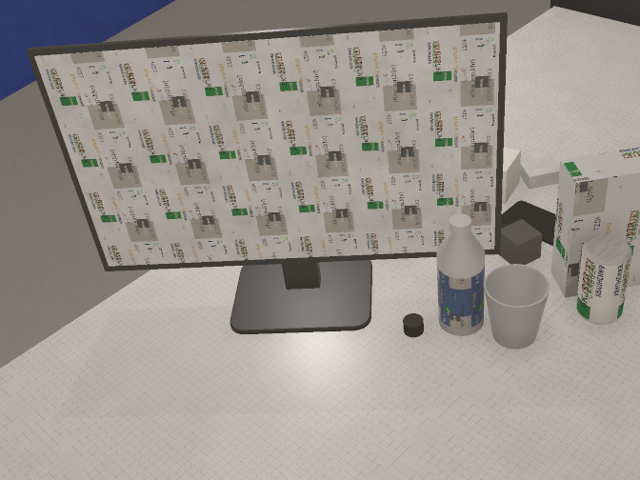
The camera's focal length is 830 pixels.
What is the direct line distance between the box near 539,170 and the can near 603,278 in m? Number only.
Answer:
0.37
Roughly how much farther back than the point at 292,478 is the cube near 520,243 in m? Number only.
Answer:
0.23
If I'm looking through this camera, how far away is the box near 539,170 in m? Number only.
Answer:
1.48
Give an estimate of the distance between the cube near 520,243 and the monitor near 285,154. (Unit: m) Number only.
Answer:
0.41
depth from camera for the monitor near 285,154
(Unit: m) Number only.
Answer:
1.16
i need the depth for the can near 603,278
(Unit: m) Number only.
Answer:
1.15
